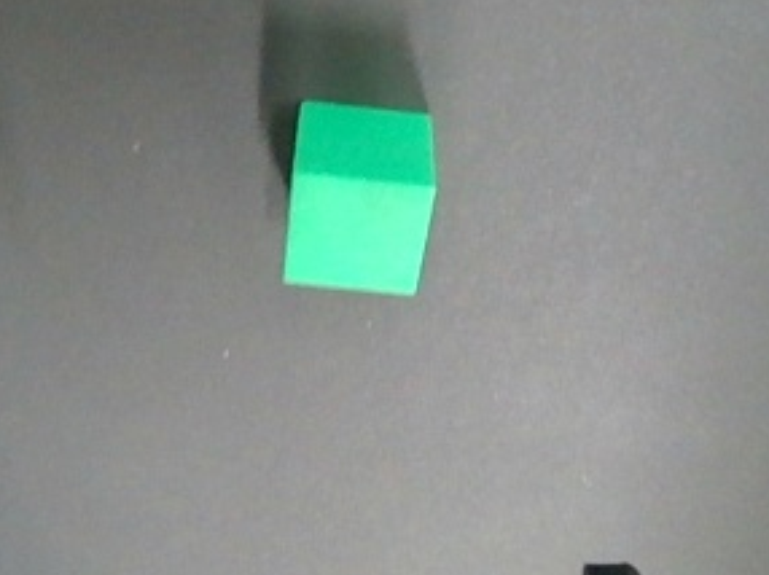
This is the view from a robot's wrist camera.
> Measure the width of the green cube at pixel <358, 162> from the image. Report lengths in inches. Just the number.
1.3
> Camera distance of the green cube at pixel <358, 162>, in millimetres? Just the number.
257
